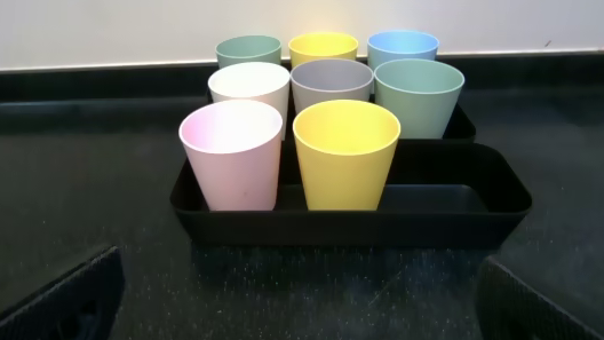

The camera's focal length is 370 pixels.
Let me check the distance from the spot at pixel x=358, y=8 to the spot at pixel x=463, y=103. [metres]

0.172 meters

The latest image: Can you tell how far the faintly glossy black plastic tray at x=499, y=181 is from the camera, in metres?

0.301 meters

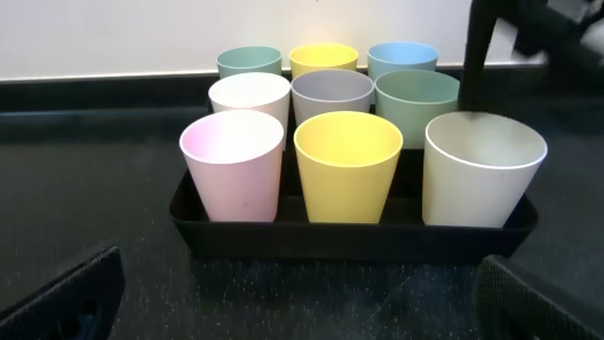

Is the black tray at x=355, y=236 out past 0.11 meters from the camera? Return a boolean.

True

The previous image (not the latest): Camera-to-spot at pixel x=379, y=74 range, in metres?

0.334 meters

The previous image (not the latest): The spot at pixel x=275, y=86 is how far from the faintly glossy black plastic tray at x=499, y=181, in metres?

0.203 meters

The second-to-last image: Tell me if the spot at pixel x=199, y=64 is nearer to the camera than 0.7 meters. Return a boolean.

True

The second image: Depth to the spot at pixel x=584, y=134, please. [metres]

0.424 meters

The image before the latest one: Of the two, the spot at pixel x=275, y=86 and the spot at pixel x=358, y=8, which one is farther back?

The spot at pixel x=358, y=8

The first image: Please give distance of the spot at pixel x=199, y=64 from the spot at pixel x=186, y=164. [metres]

0.209 meters

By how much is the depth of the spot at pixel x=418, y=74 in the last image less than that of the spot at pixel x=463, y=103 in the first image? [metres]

0.116 meters

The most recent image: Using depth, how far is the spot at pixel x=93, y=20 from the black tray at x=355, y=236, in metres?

0.411 meters

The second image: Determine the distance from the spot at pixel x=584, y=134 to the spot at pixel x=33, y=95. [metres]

0.679 meters

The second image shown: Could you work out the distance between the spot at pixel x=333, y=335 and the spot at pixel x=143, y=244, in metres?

0.169 meters

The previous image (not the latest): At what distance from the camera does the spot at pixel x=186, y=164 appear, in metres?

0.299 meters

